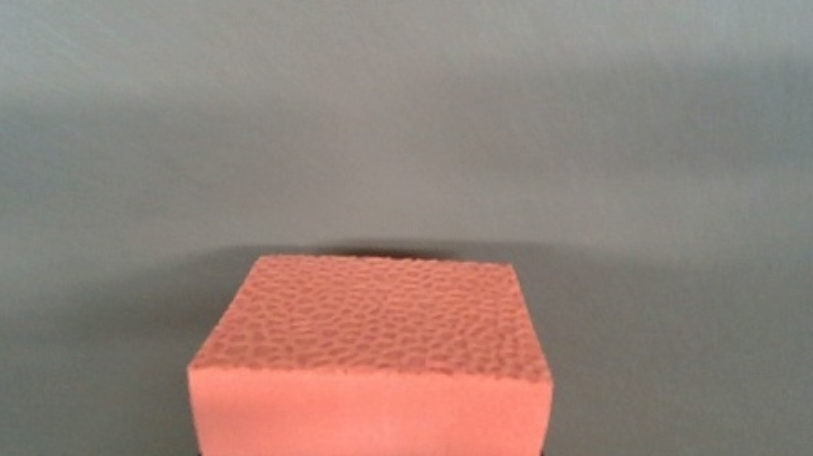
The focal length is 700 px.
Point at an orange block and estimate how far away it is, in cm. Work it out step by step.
Location: (372, 393)
Endpoints: (200, 439), (542, 439)
Apparent size = 542 - 200 = 342 px
Real size ≈ 5.9 cm
Depth = focal length × real size / apparent size = 700 × 5.9 / 342 = 12.1 cm
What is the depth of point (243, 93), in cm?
17.9
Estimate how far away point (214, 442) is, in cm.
12.0
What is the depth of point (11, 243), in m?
0.183
